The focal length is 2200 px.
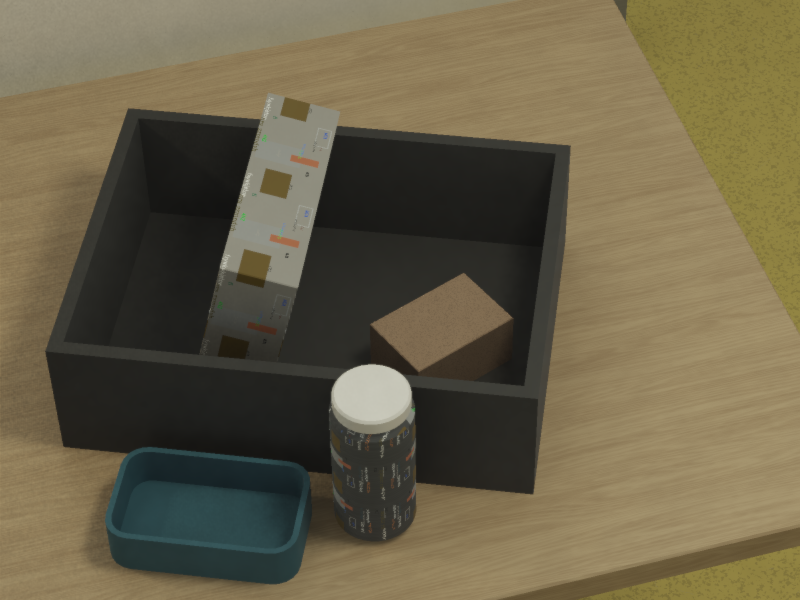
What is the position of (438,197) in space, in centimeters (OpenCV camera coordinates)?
(3.5, -9.3, 199.8)

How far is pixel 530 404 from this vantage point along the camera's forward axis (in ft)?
5.732

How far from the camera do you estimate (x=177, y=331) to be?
195.7cm

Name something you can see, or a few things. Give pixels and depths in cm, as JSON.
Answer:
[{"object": "jar", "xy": [373, 452], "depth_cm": 170.8}, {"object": "box", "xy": [445, 334], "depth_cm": 187.8}]

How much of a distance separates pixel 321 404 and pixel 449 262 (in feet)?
0.920

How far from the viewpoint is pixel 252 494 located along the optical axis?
5.996ft

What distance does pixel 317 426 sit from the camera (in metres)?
1.803

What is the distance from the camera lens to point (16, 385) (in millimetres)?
1919

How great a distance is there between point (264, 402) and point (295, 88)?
0.494 metres

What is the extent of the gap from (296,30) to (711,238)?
512 millimetres

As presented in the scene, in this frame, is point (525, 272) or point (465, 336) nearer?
point (465, 336)

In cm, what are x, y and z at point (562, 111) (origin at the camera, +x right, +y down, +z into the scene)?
(15.9, -18.5, 215.9)

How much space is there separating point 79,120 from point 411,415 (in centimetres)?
61.0

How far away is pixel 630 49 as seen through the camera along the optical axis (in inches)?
87.52

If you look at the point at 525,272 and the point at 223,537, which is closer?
the point at 223,537

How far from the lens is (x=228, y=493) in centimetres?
182.9

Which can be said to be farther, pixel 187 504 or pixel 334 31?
pixel 334 31

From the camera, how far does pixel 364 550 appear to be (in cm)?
179.0
